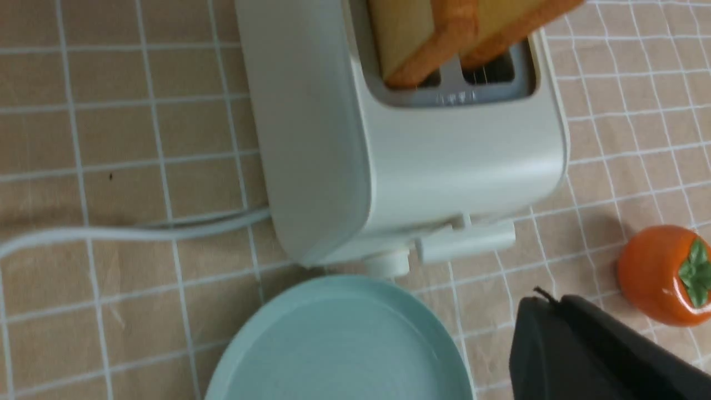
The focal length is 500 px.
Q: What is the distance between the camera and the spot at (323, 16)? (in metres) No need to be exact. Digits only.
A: 0.23
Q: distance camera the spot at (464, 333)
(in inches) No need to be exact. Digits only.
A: 16
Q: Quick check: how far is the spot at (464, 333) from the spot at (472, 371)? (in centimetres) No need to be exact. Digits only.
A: 3
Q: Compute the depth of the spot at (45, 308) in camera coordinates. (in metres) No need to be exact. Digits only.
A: 0.29
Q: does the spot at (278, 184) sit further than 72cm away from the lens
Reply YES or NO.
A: NO
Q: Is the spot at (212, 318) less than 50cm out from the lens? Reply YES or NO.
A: YES
